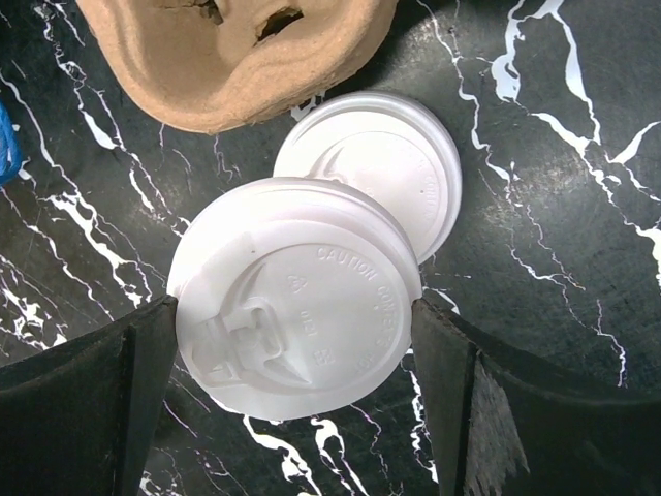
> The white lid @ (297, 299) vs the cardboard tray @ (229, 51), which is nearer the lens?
the white lid
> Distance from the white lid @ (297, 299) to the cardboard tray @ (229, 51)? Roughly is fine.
12 centimetres
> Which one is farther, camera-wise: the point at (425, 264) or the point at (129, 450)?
the point at (425, 264)
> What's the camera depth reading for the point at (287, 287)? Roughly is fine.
14 centimetres
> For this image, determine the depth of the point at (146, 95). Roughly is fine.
16 centimetres
